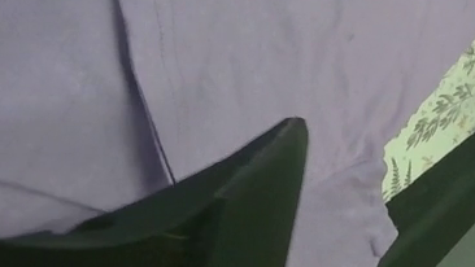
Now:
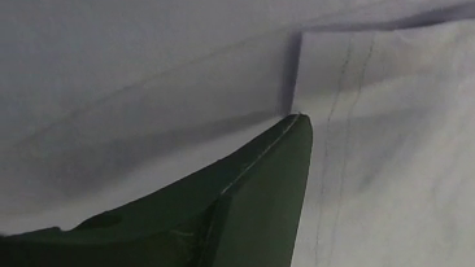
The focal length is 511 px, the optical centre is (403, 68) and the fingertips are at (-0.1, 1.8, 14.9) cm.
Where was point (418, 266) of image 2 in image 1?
[269, 71]
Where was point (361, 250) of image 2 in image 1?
[205, 37]
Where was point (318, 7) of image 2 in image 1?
out of view
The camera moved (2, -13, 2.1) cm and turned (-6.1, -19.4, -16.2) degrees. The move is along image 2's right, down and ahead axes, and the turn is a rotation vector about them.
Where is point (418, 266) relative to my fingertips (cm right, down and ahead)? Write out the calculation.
Match in image 1: (269, 71)
Lens distortion: small
Without the rotation = (269, 71) rotated by (6.1, 19.4, 16.2) degrees = (455, 5)
Disparity in y = 5 − 266 = -261 px
Pixels from centre = 5 − 68 = -63 px
Depth = (focal length × move down − pixels from centre × move ahead) ÷ disparity = (511 × (-13) − (-63) × 2.1) ÷ (-261) = (-6643 − (-132.3)) ÷ (-261) = -6510.7 ÷ (-261) = 24.9 cm
Right of the camera = (x − centre x) × depth ÷ focal length = (418 − 403) × 24.9 ÷ 511 = 0.7 cm
Down from the camera = (y − centre y) × depth ÷ focal length = (266 − 68) × 24.9 ÷ 511 = 9.6 cm
Offset = (right, down, depth) − fingertips = (0.7, 9.6, 24.9) − (-0.1, 1.8, 14.9) = (0.8, 7.8, 10.0) cm
Between the fingers? no
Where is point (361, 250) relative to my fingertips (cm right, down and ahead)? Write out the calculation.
Match in image 1: (205, 37)
Lens distortion: small
Without the rotation = (205, 37) rotated by (6.1, 19.4, 16.2) degrees = (406, -42)
Disparity in y = -42 − 250 = -292 px
Pixels from centre = -42 − 68 = -110 px
Depth = (focal length × move down − pixels from centre × move ahead) ÷ disparity = (511 × (-13) − (-110) × 2.1) ÷ (-292) = (-6643 − (-231)) ÷ (-292) = -6412 ÷ (-292) = 22.0 cm
Right of the camera = (x − centre x) × depth ÷ focal length = (361 − 403) × 22.0 ÷ 511 = -1.8 cm
Down from the camera = (y − centre y) × depth ÷ focal length = (250 − 68) × 22.0 ÷ 511 = 7.8 cm
Offset = (right, down, depth) − fingertips = (-1.8, 7.8, 22.0) − (-0.1, 1.8, 14.9) = (-1.7, 6.0, 7.1) cm
Between the fingers? no
